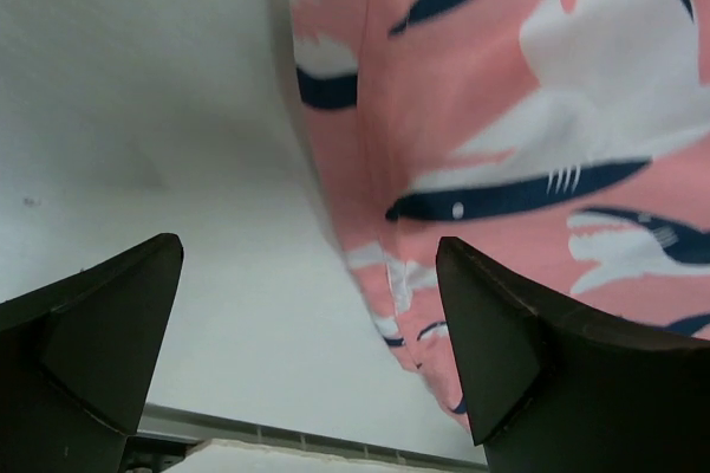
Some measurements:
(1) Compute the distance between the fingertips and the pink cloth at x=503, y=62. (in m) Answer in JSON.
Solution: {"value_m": 0.08}
